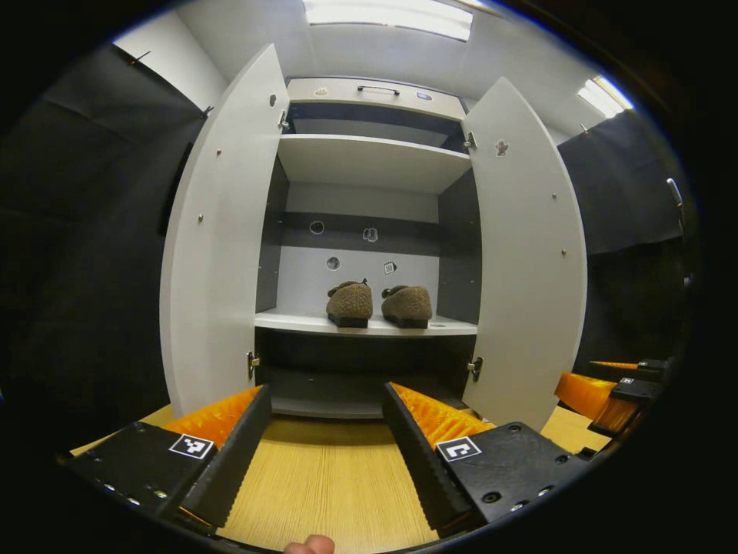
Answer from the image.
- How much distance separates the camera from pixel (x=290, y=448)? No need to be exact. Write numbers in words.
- Thirty-five centimetres.
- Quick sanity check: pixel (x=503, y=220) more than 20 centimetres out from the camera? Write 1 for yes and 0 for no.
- 1
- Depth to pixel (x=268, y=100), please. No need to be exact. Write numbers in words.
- Thirty-three centimetres.
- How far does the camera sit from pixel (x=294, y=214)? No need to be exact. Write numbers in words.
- Sixty-seven centimetres.
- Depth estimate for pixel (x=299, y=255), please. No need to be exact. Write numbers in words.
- Sixty-eight centimetres.
